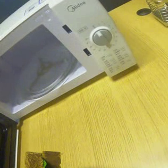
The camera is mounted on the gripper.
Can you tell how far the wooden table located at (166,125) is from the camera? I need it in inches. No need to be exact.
The camera is 12 in from the wooden table located at (166,125).

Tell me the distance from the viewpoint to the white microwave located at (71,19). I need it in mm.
Close to 300 mm.

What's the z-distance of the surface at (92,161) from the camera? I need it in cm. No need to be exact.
About 32 cm from the camera.

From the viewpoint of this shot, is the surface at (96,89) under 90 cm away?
yes

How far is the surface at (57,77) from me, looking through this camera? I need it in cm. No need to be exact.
48 cm from the camera.

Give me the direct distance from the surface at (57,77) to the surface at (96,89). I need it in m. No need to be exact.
They're about 0.12 m apart.

